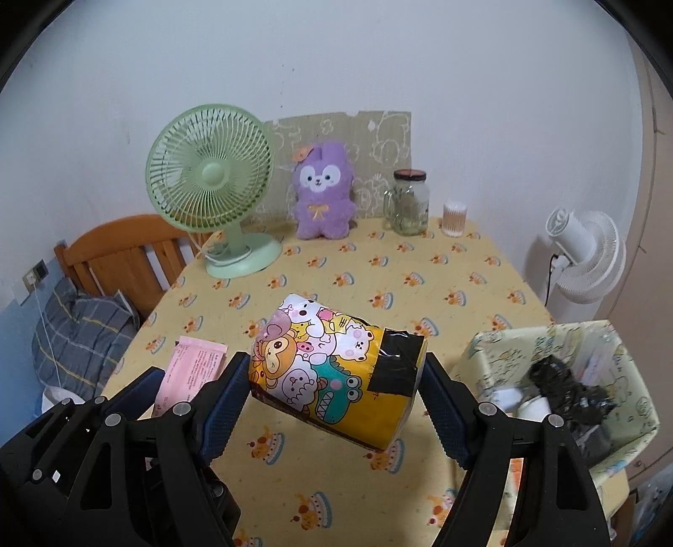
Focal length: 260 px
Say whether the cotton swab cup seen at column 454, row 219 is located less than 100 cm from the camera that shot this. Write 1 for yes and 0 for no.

1

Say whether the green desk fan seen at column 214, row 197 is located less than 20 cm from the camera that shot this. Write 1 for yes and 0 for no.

0

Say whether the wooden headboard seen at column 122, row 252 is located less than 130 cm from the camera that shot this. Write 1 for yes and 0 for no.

1

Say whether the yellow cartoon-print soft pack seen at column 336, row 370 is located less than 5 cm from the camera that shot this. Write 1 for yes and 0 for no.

0

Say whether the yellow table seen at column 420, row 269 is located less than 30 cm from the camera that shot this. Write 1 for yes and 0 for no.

0

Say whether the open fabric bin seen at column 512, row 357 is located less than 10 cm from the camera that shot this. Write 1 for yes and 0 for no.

0

